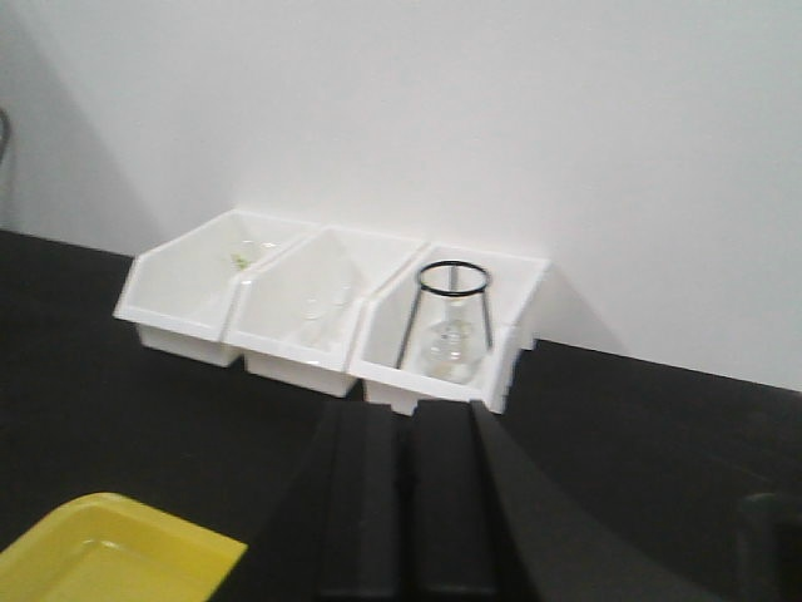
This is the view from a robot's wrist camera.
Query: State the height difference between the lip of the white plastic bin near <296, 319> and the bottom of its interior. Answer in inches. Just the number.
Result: 4
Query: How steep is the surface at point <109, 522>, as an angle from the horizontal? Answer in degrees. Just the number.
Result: 79
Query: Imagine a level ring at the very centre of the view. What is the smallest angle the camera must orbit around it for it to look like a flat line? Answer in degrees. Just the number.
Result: 29
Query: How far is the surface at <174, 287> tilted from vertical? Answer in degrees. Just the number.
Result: 2
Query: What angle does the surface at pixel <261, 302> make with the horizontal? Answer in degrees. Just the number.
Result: 86
